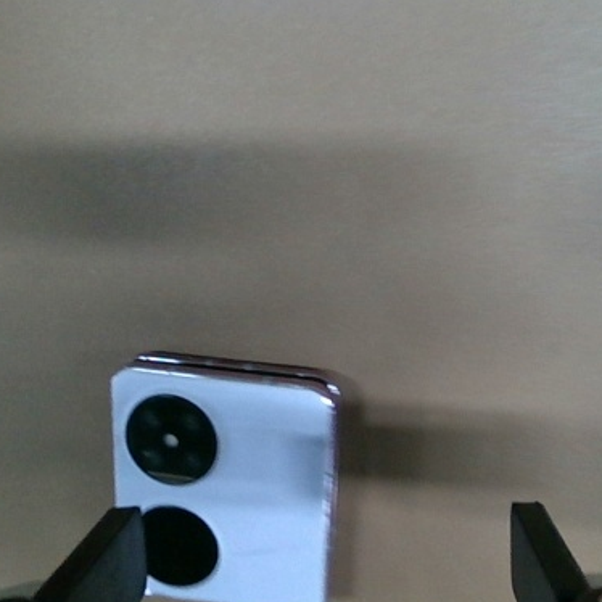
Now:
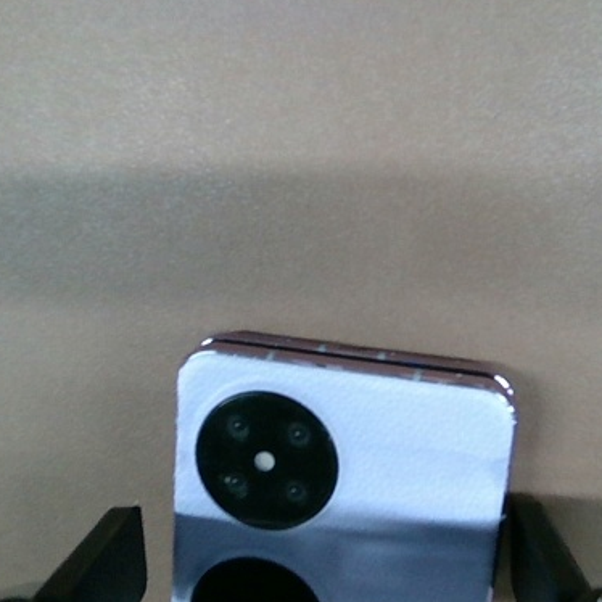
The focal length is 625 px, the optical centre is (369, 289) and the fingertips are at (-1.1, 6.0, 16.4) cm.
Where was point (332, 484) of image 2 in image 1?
[214, 453]
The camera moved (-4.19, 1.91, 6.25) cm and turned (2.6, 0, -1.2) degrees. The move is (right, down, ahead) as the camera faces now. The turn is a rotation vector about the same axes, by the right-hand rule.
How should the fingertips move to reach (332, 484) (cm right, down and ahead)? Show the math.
Match in image 1: (214, 453)
Lens distortion: small
With the camera's turn undone = (214, 453) rotated by (-2.6, 0, 1.2) degrees = (208, 480)
Disparity in x = 208 - 332 = -124 px
Pixels from centre = 208 - 369 = -161 px
Depth = (focal length · move right - pixels from centre · move ahead) / disparity = (625 · (-4.19) - (-161) · 6.25) / (-124) = (-2618.75 - (-1006.25)) / (-124) = -1612.5 / (-124) = 13.0 cm
Right of the camera = (x - centre x) · depth / focal length = (332 - 369) · 13.0 / 625 = -0.8 cm
Down from the camera = (y - centre y) · depth / focal length = (484 - 289) · 13.0 / 625 = 4.1 cm
Offset = (right, down, depth) - fingertips = (-0.8, 4.1, 13.0) - (-1.1, 6.0, 16.4) = (0.3, -1.9, -3.4) cm
Is that point where the fingertips would close? no
